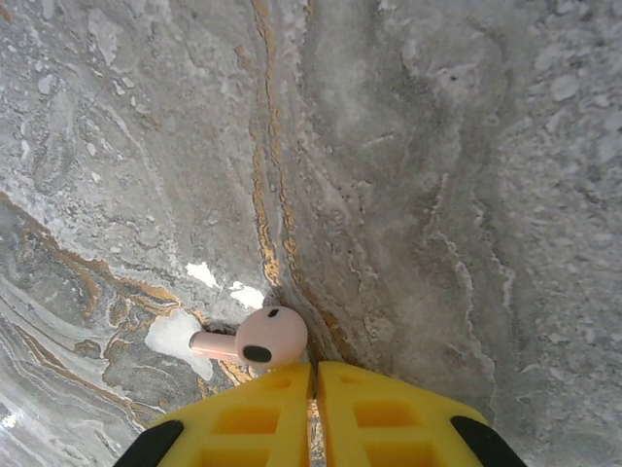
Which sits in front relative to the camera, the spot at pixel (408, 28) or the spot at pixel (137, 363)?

the spot at pixel (408, 28)

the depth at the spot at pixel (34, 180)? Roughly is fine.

4 inches

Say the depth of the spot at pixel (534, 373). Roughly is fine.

3 inches

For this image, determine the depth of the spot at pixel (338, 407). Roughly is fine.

3 inches

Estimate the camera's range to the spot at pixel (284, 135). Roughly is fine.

3 inches

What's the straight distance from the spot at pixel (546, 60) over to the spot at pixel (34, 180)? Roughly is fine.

5 inches

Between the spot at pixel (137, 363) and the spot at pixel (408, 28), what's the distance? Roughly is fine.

4 inches

